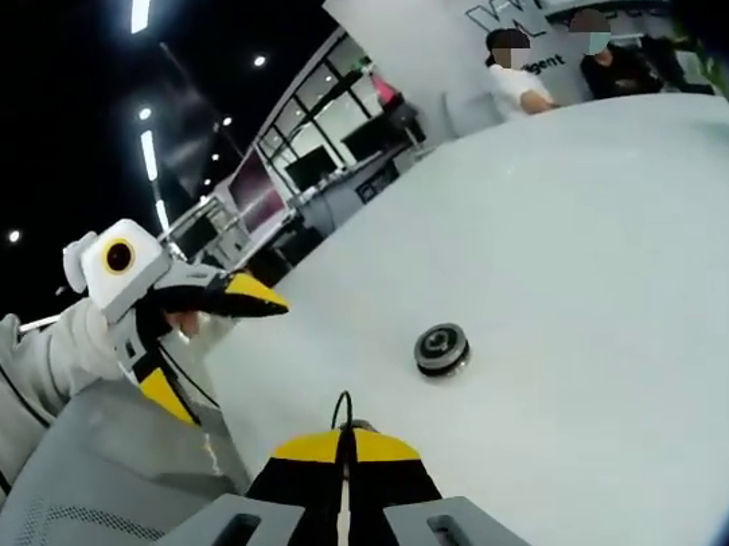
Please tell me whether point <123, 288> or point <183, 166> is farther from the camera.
point <183, 166>
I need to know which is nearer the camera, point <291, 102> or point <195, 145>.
point <195, 145>
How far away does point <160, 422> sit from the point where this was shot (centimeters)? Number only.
25.9
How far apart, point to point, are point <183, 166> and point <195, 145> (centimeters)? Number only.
19.9
